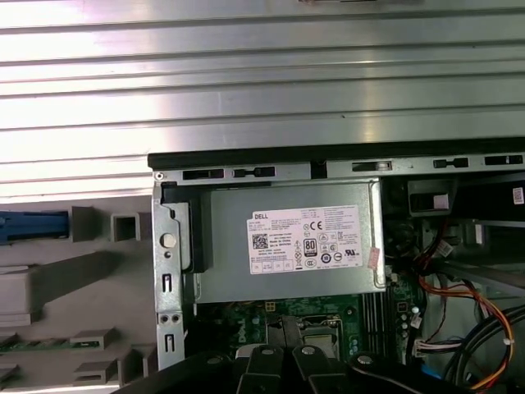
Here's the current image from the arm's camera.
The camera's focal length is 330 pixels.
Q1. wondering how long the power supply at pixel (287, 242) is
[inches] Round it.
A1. 5 in

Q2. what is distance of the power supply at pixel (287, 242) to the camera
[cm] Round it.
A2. 22 cm

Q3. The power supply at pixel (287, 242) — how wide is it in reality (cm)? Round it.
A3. 8 cm

